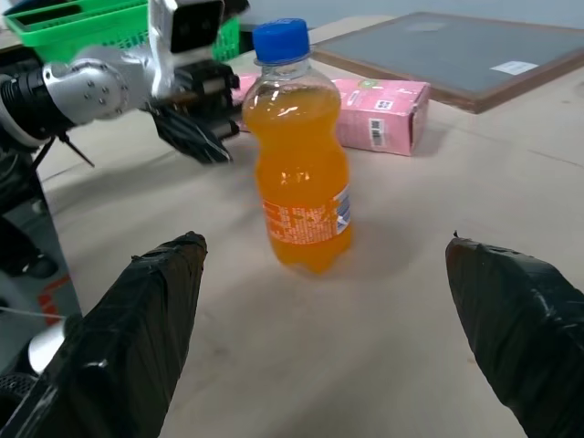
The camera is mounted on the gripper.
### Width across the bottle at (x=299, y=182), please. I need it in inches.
1.9 inches

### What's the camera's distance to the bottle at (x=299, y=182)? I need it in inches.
8.3 inches

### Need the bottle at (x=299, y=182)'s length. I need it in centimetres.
15.2 centimetres

